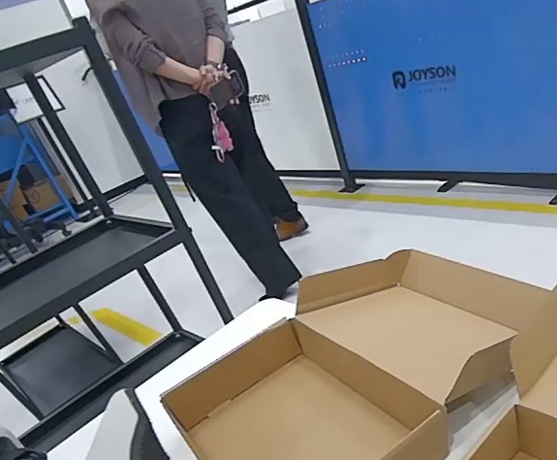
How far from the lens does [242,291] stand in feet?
7.017

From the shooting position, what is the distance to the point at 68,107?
148.69 inches

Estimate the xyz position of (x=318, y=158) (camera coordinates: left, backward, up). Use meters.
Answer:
(-0.233, -3.152, 0.431)

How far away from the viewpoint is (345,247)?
2.242 m

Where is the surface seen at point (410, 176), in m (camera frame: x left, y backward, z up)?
(-0.698, -2.618, 0.294)

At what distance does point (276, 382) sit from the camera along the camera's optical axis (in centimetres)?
63.7

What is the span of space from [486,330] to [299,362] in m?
0.267

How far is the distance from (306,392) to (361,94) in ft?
7.567

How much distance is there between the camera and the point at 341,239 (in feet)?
7.700

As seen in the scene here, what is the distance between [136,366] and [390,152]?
1938 millimetres

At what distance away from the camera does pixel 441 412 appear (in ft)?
1.368

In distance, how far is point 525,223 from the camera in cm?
188.1

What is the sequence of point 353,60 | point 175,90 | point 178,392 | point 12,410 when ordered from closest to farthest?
point 178,392 → point 12,410 → point 175,90 → point 353,60

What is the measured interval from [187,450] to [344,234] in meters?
1.879

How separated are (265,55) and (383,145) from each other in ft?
3.167

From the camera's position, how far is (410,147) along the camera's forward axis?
2556mm

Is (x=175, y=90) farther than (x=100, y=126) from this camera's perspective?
No

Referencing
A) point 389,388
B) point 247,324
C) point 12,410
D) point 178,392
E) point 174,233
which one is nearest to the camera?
point 389,388

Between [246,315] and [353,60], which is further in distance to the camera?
[353,60]

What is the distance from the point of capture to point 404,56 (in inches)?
93.86

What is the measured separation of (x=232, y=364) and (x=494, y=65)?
6.374 ft

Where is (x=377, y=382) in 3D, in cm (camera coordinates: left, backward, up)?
(-10.4, -50.9, -17.4)

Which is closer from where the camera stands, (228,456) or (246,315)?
(228,456)
